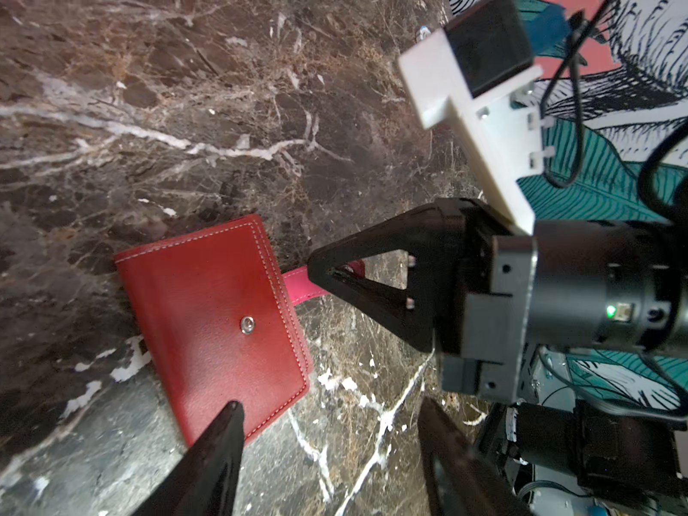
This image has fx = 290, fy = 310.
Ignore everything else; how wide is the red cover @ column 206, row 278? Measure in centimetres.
7.5 centimetres
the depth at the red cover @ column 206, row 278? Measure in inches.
5.9 inches
